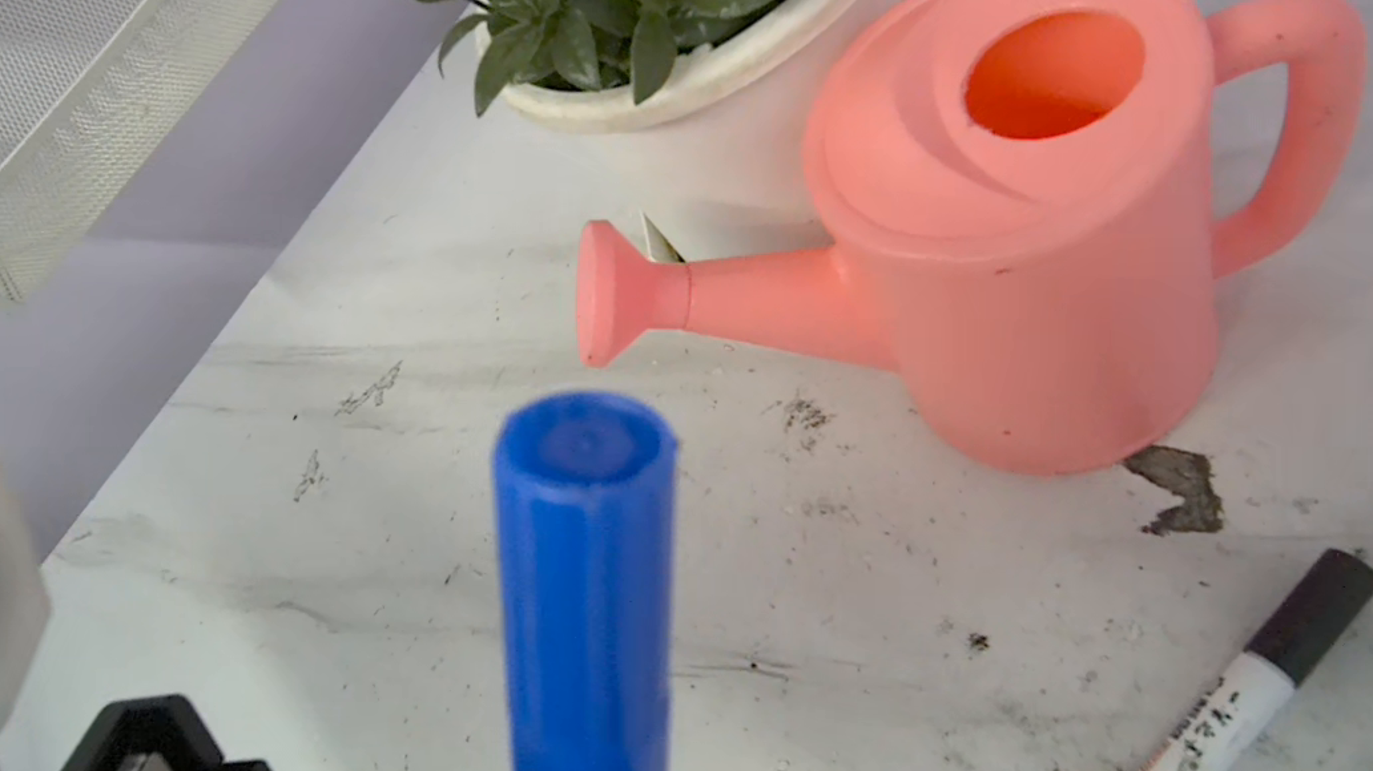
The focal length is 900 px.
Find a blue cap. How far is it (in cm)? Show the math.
Pixel: (588, 445)
Edge pixels: (505, 617), (670, 622)
Apparent span = sqrt((670 - 505)^2 + (622 - 617)^2) = 165 px
Real span ≈ 1.2 cm
Distance from the camera = focal length * real span / apparent span = 900 * 1.2 / 165 = 6.5 cm
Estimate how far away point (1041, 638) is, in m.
0.271
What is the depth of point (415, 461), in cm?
44.9
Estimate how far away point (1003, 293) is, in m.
0.215
